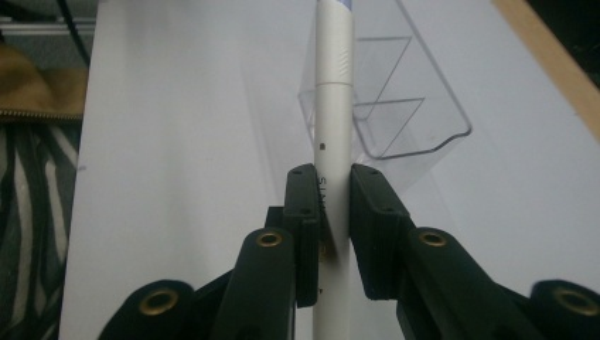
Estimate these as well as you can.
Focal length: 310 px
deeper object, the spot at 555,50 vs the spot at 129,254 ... spot at 555,50
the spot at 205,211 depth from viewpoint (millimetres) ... 229
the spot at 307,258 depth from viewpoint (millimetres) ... 68
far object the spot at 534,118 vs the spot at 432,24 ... spot at 432,24
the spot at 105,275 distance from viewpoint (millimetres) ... 197
